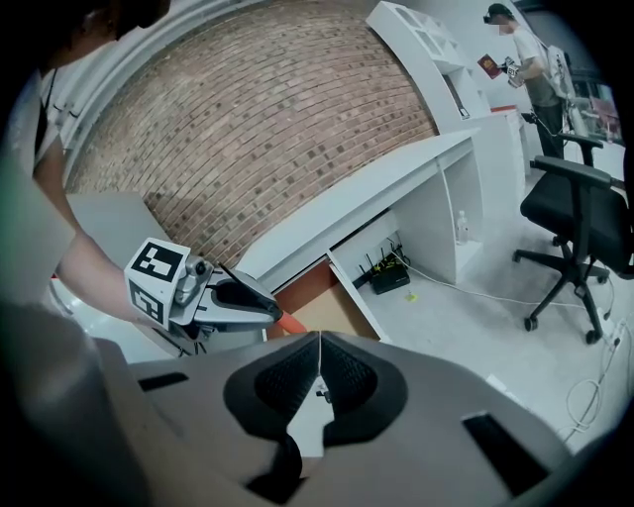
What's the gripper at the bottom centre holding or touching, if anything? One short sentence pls It doesn't appear to be holding anything.
Depth of the spot near x=289, y=324 from the viewer? A rough figure will do. 203 mm
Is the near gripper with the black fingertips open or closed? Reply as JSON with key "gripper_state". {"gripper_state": "closed"}
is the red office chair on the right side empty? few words The chair is black, and it's empty.
Tell me the distance between the spot near x=289, y=324 and the drawer near x=327, y=310. A rough figure will do. 306 mm
